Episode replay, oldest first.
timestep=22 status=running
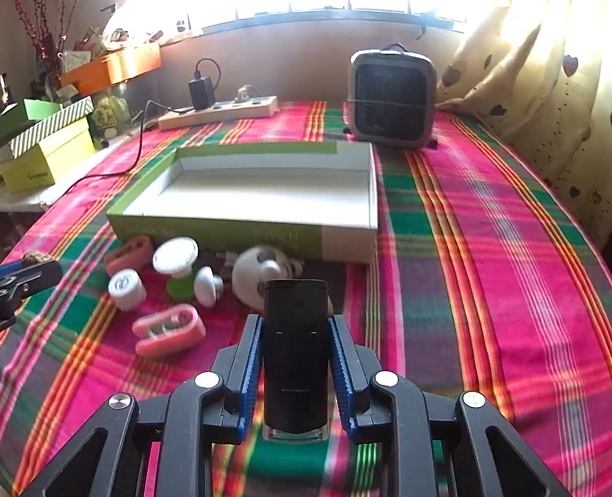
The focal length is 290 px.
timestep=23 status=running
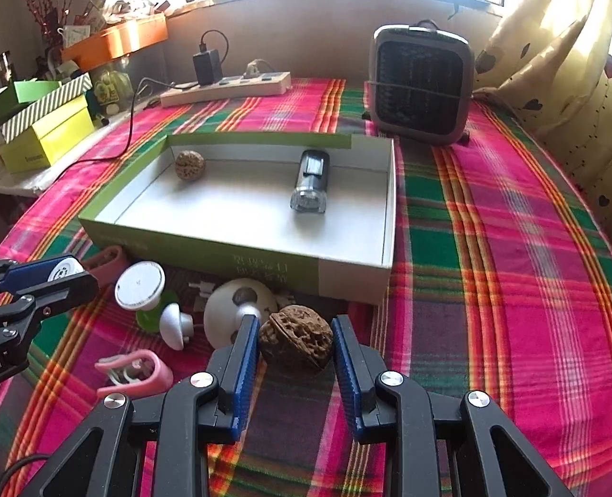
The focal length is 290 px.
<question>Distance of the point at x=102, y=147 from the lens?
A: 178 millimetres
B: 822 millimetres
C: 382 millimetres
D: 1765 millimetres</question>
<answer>C</answer>
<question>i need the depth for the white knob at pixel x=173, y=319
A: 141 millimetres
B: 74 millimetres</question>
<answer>A</answer>
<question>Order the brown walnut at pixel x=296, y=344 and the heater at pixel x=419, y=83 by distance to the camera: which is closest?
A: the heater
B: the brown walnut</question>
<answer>B</answer>
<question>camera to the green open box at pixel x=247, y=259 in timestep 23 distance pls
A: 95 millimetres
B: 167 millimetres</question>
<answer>B</answer>
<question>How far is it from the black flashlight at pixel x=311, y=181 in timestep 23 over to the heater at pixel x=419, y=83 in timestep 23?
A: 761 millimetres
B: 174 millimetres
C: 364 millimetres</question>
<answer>B</answer>
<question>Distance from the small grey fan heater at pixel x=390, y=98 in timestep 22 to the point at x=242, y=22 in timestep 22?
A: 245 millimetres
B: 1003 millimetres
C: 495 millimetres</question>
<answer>C</answer>
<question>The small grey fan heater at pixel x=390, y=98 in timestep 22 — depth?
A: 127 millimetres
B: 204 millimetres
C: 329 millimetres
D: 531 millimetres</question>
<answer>C</answer>
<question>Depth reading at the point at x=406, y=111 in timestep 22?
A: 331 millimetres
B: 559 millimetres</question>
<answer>A</answer>
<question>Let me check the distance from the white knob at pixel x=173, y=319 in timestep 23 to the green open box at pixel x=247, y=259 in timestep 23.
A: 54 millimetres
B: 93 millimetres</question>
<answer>A</answer>
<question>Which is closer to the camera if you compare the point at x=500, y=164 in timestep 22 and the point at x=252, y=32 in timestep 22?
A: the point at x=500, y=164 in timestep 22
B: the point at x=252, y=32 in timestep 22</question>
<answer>A</answer>
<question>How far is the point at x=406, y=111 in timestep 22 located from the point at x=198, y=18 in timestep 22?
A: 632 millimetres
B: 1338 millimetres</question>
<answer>A</answer>
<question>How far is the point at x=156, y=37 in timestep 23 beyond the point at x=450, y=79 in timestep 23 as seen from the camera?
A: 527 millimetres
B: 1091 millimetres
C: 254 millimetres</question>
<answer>C</answer>
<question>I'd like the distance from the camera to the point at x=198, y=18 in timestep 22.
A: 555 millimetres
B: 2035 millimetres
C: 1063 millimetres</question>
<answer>A</answer>
